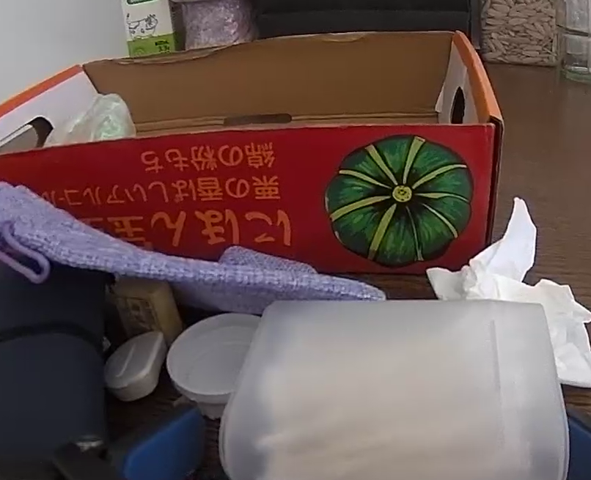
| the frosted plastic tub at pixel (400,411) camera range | 12.5 centimetres |
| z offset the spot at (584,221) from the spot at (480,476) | 15.4 centimetres |
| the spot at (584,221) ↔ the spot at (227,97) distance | 30.3 centimetres |
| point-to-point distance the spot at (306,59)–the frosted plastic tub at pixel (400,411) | 34.8 centimetres |
